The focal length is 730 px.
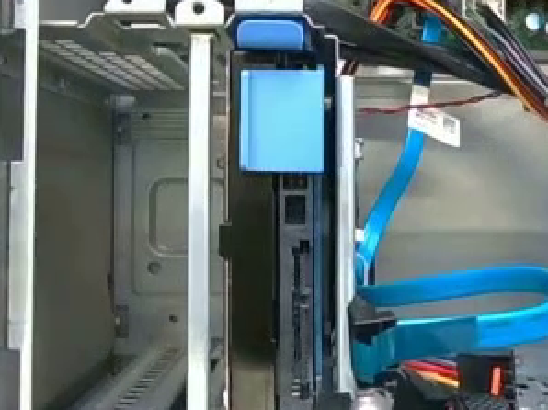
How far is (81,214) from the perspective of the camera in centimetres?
29.6

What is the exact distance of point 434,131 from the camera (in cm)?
27.8

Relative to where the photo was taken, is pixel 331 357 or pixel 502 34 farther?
pixel 502 34

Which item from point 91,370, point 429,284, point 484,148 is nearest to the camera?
point 429,284

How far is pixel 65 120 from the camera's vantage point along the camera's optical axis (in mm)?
278

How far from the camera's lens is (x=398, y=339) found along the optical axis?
0.638ft

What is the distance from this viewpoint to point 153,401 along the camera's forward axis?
0.801ft

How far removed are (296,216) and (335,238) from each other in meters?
0.013

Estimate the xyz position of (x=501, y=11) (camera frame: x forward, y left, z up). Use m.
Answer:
(0.297, -0.097, 0.082)

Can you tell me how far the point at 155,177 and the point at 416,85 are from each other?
0.133 metres

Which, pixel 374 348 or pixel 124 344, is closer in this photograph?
pixel 374 348

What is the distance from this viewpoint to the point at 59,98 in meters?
0.270

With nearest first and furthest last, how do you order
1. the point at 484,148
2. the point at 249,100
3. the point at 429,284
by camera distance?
the point at 249,100 → the point at 429,284 → the point at 484,148

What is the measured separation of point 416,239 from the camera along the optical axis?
342 millimetres

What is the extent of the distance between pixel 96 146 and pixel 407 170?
0.435 ft

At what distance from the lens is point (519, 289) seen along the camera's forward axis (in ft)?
0.672

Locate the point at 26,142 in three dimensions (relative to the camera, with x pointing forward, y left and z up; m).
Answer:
(0.181, 0.059, 0.015)

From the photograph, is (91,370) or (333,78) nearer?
(333,78)

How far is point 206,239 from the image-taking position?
193mm

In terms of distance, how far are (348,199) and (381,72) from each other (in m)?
0.150

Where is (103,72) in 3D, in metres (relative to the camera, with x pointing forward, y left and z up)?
(0.280, 0.063, 0.050)

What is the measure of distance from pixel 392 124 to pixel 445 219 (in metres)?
0.053
